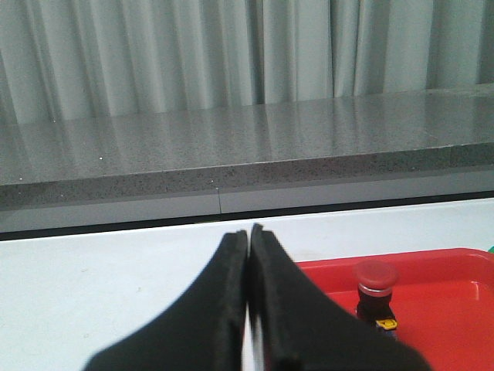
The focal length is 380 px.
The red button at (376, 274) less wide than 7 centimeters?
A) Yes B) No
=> A
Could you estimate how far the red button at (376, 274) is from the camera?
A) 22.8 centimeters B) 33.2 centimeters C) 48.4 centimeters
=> B
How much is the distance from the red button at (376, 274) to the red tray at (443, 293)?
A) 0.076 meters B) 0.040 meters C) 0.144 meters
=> C
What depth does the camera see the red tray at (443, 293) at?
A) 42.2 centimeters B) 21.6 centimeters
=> A
